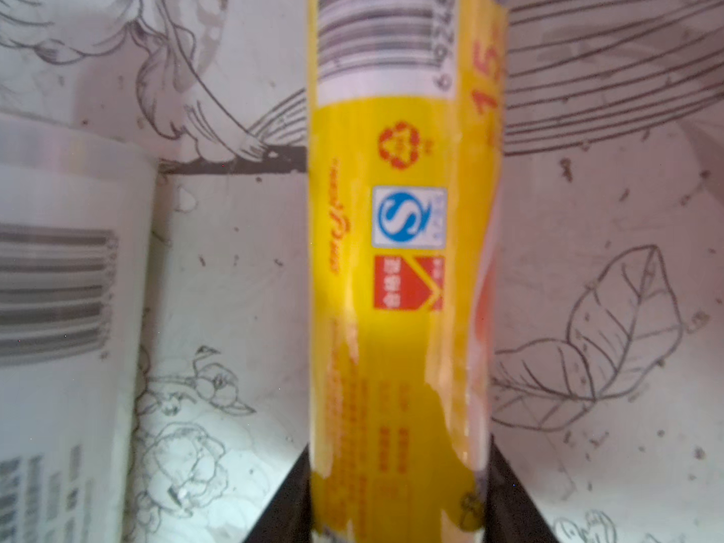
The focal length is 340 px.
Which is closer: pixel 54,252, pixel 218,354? pixel 54,252
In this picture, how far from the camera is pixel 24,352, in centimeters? 7.8
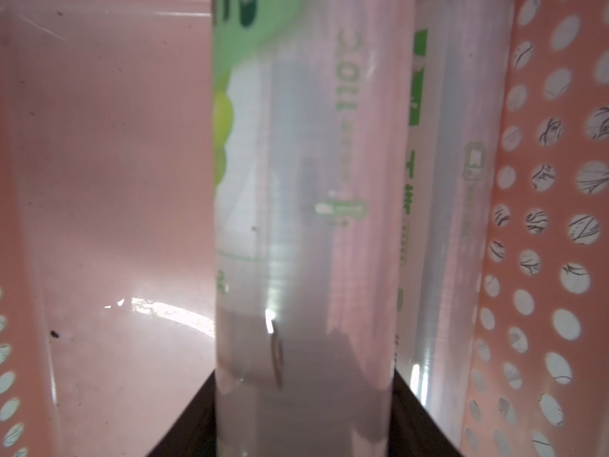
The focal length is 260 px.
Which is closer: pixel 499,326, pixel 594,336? pixel 594,336
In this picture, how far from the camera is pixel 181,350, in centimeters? 15.6
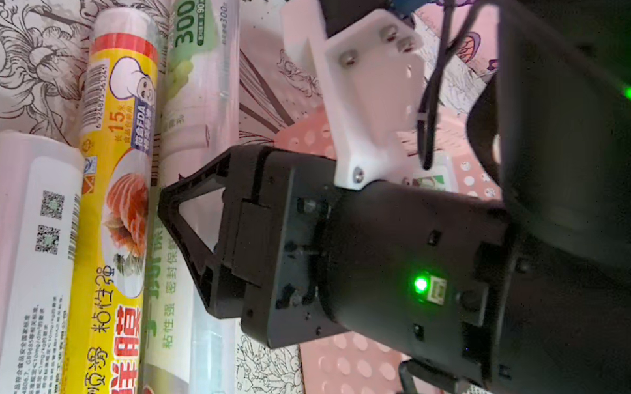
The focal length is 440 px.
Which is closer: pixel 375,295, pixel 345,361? pixel 375,295
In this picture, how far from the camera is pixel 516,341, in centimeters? 13.4
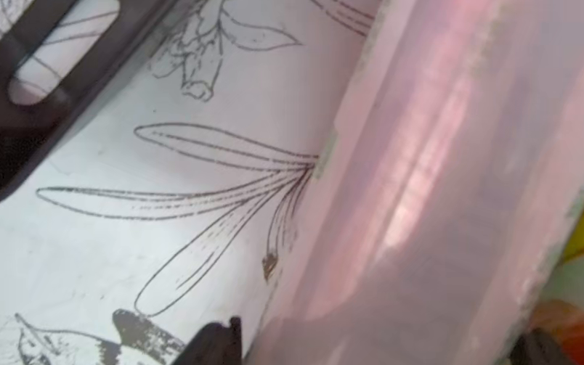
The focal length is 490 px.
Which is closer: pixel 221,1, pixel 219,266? pixel 221,1
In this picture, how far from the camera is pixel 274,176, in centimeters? 12.4
